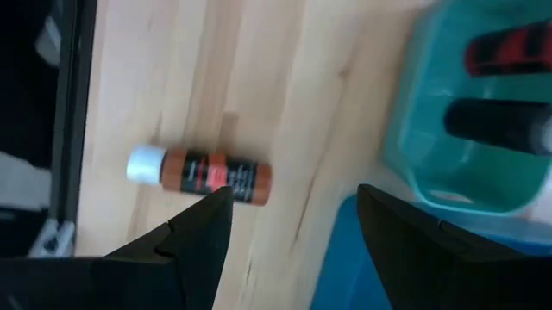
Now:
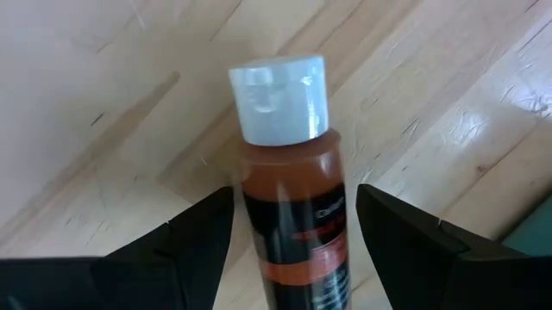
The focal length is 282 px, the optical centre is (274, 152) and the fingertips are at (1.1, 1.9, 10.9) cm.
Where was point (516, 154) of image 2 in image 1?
[361, 57]
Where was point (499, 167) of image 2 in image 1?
[356, 69]
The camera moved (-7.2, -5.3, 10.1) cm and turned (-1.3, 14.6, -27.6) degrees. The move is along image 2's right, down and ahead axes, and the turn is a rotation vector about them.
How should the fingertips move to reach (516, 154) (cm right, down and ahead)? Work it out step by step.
In image 1: (361, 57)
Lens distortion: small
With the camera's turn undone = (361, 57) rotated by (1.3, -14.6, 27.6) degrees = (323, 88)
Shift in x = 323 − 516 = -193 px
Pixels from centre = 323 − 274 = 49 px
Depth = (focal length × move right − pixels from centre × move ahead) ÷ shift = (282 × (-7.2) − 49 × 10.1) ÷ (-193) = (-2030.4 − 494.9) ÷ (-193) = -2525.3 ÷ (-193) = 13.1 cm
Right of the camera ≈ 11.4 cm
Down from the camera ≈ 0.1 cm
Offset = (right, down, depth) − fingertips = (11.4, 0.1, 13.1) − (1.1, 1.9, 10.9) = (10.3, -1.8, 2.2) cm
Is that point where the fingertips would close? no
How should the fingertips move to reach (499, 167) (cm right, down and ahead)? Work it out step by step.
In image 1: (356, 69)
Lens distortion: small
With the camera's turn undone = (356, 69) rotated by (1.3, -14.6, 27.6) degrees = (314, 96)
Shift in x = 314 − 499 = -185 px
Pixels from centre = 314 − 274 = 40 px
Depth = (focal length × move right − pixels from centre × move ahead) ÷ shift = (282 × (-7.2) − 40 × 10.1) ÷ (-185) = (-2030.4 − 404) ÷ (-185) = -2434.4 ÷ (-185) = 13.2 cm
Right of the camera = (x − centre x) × depth ÷ focal length = (499 − 274) × 13.2 ÷ 282 = 10.5 cm
Down from the camera = (y − centre y) × depth ÷ focal length = (167 − 152) × 13.2 ÷ 282 = 0.7 cm
Offset = (right, down, depth) − fingertips = (10.5, 0.7, 13.2) − (1.1, 1.9, 10.9) = (9.4, -1.2, 2.3) cm
Is that point where the fingertips would close? no
